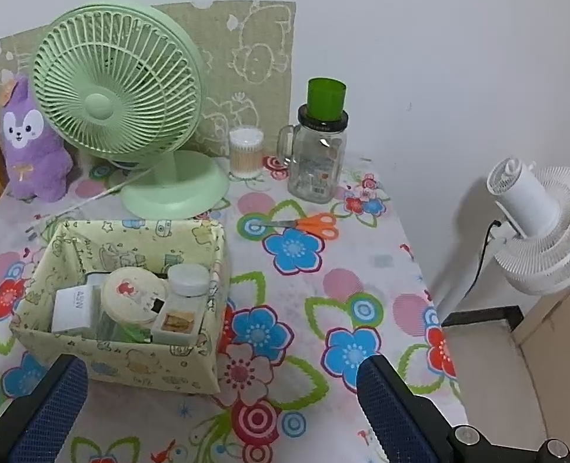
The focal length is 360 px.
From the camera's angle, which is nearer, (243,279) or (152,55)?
(152,55)

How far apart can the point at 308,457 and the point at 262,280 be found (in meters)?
0.23

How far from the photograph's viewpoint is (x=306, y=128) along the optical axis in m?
0.49

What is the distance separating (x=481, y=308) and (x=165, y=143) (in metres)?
1.32

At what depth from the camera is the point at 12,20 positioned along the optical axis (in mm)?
392

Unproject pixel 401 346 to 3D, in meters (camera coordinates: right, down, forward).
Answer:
(0.143, 0.132, 0.402)

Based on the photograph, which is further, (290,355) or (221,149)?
(221,149)

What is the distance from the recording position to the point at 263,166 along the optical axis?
611 mm

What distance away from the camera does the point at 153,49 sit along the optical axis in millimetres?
308

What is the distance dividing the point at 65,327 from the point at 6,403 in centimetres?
13.6

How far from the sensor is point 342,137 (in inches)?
19.77

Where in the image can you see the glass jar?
[315, 163]

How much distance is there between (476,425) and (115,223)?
129.6cm

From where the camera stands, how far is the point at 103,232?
1.214 ft

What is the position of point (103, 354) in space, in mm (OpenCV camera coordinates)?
(-154, 105, 269)

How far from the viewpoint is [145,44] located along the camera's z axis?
30.2cm

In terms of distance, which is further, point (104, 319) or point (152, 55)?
point (104, 319)

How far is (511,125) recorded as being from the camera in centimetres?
67.4
